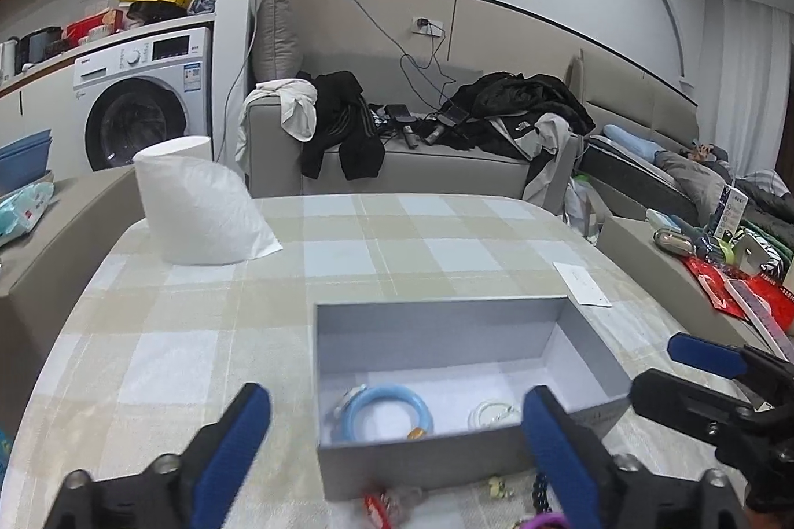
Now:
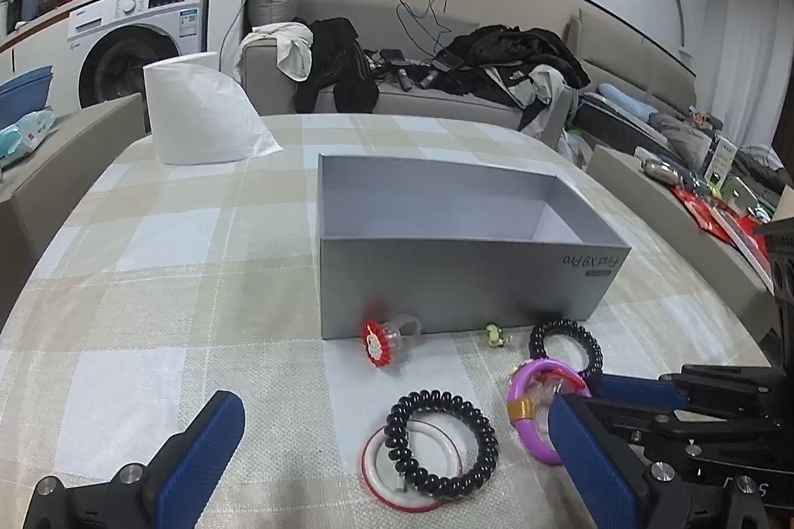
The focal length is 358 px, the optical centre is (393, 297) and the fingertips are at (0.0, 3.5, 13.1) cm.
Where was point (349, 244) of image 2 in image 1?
[346, 449]
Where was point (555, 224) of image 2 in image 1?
[563, 347]
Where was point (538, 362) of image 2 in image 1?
[537, 517]
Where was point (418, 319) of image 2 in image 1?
[418, 487]
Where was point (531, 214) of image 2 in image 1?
[539, 337]
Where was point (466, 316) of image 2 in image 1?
[468, 473]
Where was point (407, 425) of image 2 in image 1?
out of view
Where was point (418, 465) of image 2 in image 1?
out of view
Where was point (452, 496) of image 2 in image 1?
out of view
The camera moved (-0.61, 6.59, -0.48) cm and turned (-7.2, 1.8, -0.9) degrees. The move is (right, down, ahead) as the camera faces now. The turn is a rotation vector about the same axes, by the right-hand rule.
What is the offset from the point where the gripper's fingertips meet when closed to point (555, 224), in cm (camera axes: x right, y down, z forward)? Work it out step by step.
In image 1: (563, 347)
Lens distortion: too large to triangulate
Depth by eye ≈ 25.4 cm
Right of the camera ≈ 12.6 cm
Down from the camera ≈ -5.7 cm
Offset = (right, down, depth) - fingertips = (12.6, -5.7, 25.4) - (0.0, 3.5, 13.1) = (12.6, -9.2, 12.3) cm
Between the fingers? no
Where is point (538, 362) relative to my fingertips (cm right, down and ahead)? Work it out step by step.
In image 1: (537, 517)
Lens distortion: too large to triangulate
Depth by eye ≈ 17.1 cm
Right of the camera ≈ 7.4 cm
Down from the camera ≈ 3.3 cm
Offset = (right, down, depth) - fingertips = (7.4, 3.3, 17.1) - (0.0, 3.5, 13.1) = (7.4, -0.2, 4.0) cm
Between the fingers? no
